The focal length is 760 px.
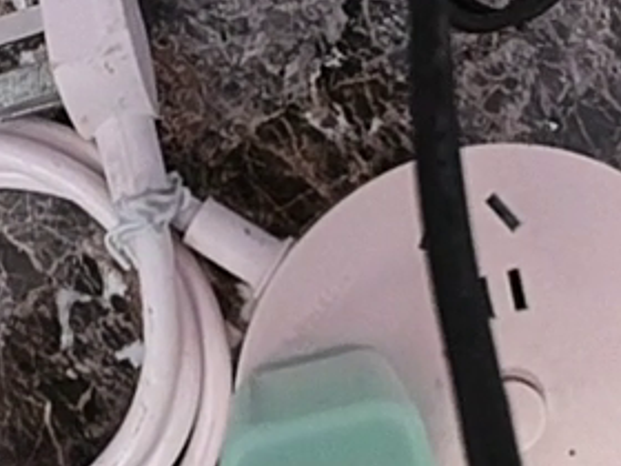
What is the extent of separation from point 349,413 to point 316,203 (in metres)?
0.078

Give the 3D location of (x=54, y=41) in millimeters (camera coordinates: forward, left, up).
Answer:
(126, 45, 33)

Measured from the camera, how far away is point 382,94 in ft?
0.532

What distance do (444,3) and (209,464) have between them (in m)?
0.112

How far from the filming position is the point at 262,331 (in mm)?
133

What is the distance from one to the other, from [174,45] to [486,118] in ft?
0.231

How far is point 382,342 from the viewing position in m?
0.132

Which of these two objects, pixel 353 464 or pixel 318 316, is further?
pixel 318 316

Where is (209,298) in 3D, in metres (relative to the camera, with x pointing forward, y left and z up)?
(0.153, 0.020, -0.013)

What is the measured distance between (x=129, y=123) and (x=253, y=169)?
3.4 centimetres

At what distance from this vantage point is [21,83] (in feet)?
0.439

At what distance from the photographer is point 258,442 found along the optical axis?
8.9 cm

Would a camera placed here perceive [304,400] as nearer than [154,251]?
Yes

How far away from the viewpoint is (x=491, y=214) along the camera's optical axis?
13.4 centimetres

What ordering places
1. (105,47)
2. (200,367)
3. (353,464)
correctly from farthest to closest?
(200,367) → (105,47) → (353,464)

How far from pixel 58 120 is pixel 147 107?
1.23 inches

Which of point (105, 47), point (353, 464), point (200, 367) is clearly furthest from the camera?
point (200, 367)

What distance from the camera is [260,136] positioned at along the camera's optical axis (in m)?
0.162

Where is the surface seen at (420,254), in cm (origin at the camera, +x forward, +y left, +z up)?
(13.2, -1.9, -0.4)

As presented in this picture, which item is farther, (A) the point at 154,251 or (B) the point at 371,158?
(B) the point at 371,158

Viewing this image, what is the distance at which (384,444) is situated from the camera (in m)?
0.089

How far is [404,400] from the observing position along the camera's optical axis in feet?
0.302
